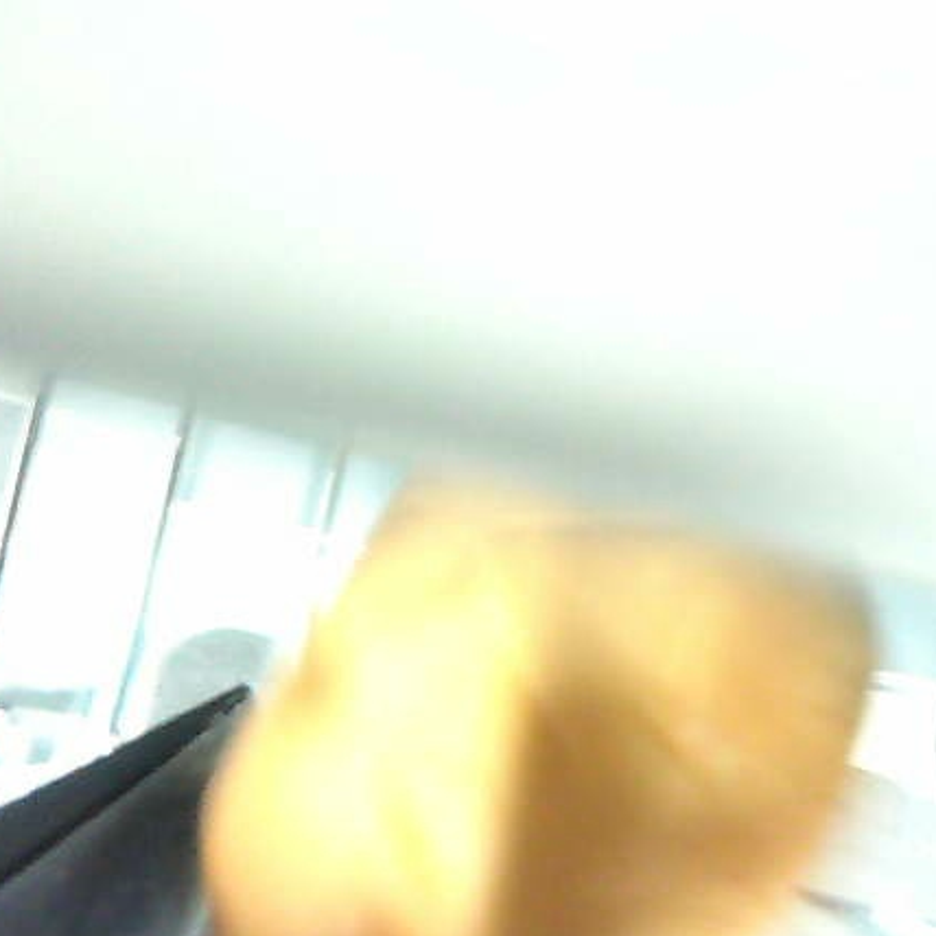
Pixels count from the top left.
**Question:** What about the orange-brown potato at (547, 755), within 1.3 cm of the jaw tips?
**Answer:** no

